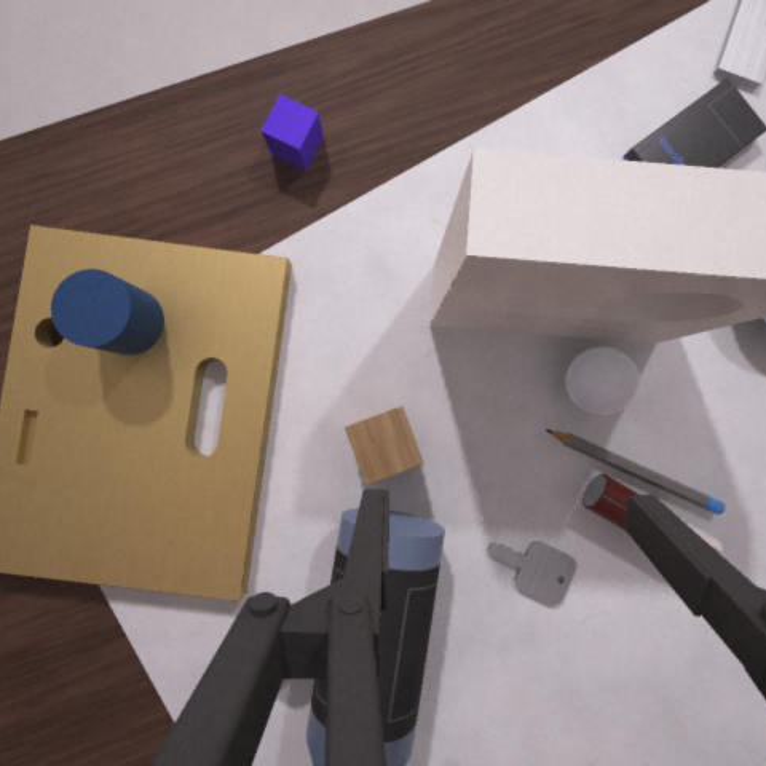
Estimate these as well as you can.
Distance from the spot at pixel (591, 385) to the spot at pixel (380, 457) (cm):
11
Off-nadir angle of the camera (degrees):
3
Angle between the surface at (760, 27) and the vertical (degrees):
90
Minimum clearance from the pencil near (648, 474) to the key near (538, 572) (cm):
5
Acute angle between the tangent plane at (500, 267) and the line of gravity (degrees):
1
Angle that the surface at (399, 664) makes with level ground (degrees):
26
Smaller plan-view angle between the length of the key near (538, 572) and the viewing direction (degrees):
62
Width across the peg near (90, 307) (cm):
4
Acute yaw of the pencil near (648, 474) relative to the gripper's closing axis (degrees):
23
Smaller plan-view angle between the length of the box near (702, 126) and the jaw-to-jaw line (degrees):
38
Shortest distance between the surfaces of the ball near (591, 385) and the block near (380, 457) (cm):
9
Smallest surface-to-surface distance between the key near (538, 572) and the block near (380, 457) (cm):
6
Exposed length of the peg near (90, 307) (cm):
3
